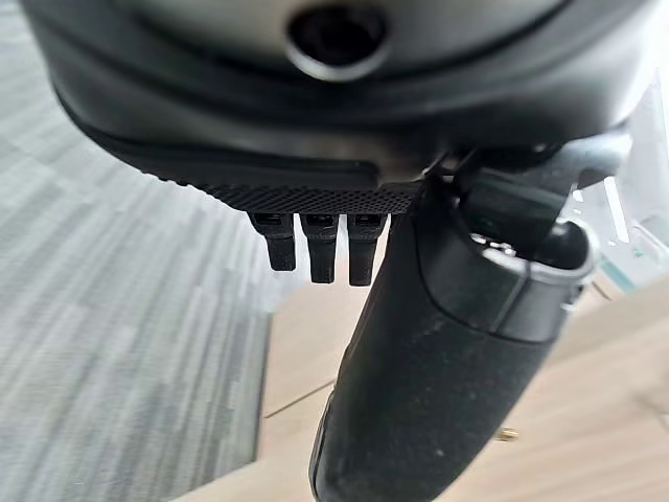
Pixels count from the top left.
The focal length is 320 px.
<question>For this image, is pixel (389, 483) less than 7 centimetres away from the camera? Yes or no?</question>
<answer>No</answer>
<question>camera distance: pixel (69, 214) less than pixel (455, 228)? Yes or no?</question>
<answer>No</answer>
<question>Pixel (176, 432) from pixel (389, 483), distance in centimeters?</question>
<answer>76.9 centimetres</answer>
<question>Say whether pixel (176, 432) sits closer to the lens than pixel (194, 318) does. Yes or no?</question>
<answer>Yes</answer>
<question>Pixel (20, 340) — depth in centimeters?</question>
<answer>56.7 centimetres</answer>
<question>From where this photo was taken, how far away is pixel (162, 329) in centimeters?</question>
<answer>79.3 centimetres</answer>
